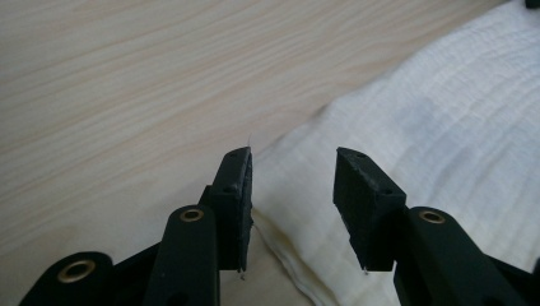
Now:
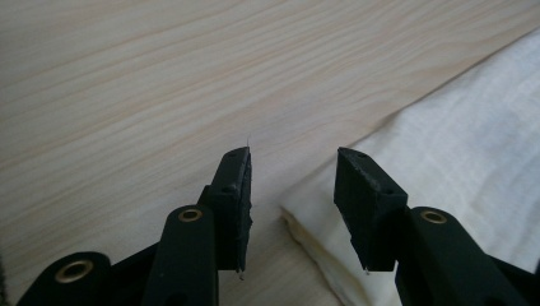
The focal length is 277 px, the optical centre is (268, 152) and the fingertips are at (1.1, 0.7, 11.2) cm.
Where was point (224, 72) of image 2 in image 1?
[183, 73]
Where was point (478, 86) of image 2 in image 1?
[396, 76]
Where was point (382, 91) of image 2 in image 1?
[319, 84]
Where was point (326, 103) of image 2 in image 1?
[271, 97]
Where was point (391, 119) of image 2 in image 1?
[324, 107]
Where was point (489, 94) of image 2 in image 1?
[407, 84]
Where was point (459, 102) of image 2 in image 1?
[380, 91]
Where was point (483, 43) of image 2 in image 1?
[409, 43]
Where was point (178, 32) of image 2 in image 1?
[143, 40]
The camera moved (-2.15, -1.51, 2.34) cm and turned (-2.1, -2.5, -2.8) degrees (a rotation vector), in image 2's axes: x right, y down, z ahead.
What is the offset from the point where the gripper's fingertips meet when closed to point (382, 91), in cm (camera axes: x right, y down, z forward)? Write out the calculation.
Match in image 1: (319, 84)
Lens distortion: small
Corrected for the turn = (319, 84) rotated by (2.1, 2.5, 2.8) degrees = (336, 75)
Disparity in x = 336 - 382 = -46 px
Pixels from centre = 336 - 268 = 68 px
Depth = (focal length · move right - pixels from centre · move ahead) / disparity = (277 · (-2.15) - 68 · 2.34) / (-46) = (-595.55 - 159.12) / (-46) = -754.67 / (-46) = 16.4 cm
Right of the camera = (x - centre x) · depth / focal length = (382 - 268) · 16.4 / 277 = 6.7 cm
Down from the camera = (y - centre y) · depth / focal length = (91 - 152) · 16.4 / 277 = -3.6 cm
From the fingertips = (right, down, depth) - fingertips = (6.7, -3.6, 16.4) - (1.1, 0.7, 11.2) = (5.6, -4.3, 5.2) cm
Between the fingers? no
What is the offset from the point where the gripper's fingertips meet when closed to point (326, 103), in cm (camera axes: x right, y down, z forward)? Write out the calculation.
Match in image 1: (271, 97)
Lens distortion: small
Corrected for the turn = (271, 97) rotated by (2.1, 2.5, 2.8) degrees = (286, 87)
Disparity in x = 286 - 326 = -40 px
Pixels from centre = 286 - 268 = 18 px
Depth = (focal length · move right - pixels from centre · move ahead) / disparity = (277 · (-2.15) - 18 · 2.34) / (-40) = (-595.55 - 42.12) / (-40) = -637.67 / (-40) = 15.9 cm
Right of the camera = (x - centre x) · depth / focal length = (326 - 268) · 15.9 / 277 = 3.3 cm
Down from the camera = (y - centre y) · depth / focal length = (103 - 152) · 15.9 / 277 = -2.8 cm
From the fingertips = (right, down, depth) - fingertips = (3.3, -2.8, 15.9) - (1.1, 0.7, 11.2) = (2.2, -3.5, 4.7) cm
Between the fingers? no
